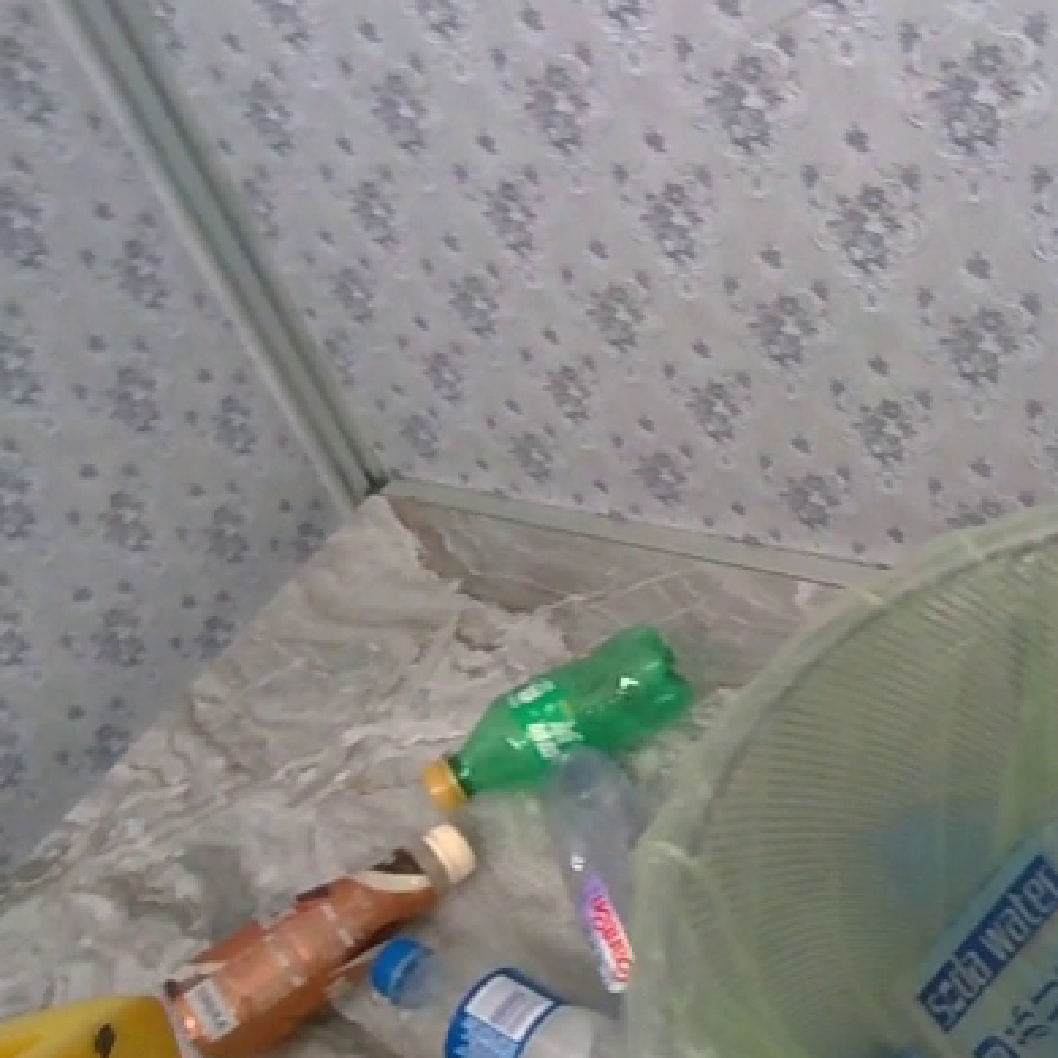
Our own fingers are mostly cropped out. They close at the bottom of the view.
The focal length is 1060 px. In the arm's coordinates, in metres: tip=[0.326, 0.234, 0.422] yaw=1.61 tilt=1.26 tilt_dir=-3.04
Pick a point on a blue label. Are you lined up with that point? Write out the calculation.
Blue label: at (497, 1018)
Spot straight below the gripper: below the image
Offset right in the image ≈ -0.164 m
Offset up in the image ≈ 0.185 m
Image right, in the arm's axes = (cos(yaw), sin(yaw)) = (cos(1.61), sin(1.61)) = (-0.039, 0.999)
Image up, in the arm's axes = (-sin(yaw), cos(yaw)) = (-0.999, -0.039)
Move = offset right × image right + offset up × image up = -0.164 × (-0.039, 0.999) + 0.185 × (-0.999, -0.039) = (-0.178, -0.171) m
New position = tip + move = (0.326, 0.234) + (-0.178, -0.171) = (0.148, 0.063) m
Distance to move = √((-0.178)² + (-0.171)²) = 0.247 m
Lined up (within 0.02 m)? 0.247 ≥ 0.02, so no
